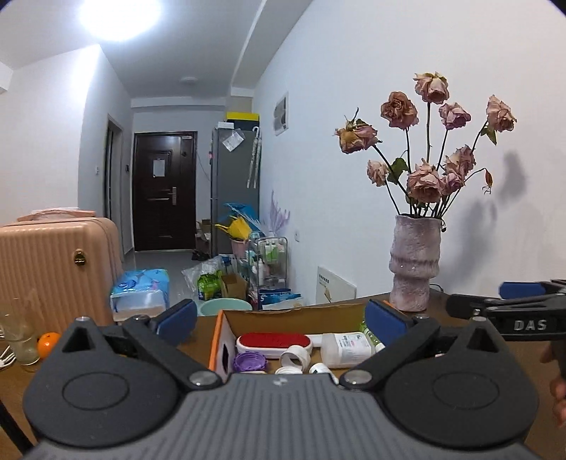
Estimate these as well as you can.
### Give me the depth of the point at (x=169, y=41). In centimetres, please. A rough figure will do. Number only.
212

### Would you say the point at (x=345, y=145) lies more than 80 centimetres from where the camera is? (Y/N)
N

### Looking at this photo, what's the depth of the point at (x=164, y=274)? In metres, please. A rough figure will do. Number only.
0.50

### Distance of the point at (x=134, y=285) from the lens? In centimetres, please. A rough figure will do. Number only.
41

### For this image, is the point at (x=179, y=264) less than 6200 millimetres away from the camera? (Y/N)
Y

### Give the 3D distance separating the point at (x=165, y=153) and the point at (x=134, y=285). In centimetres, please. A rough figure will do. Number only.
449

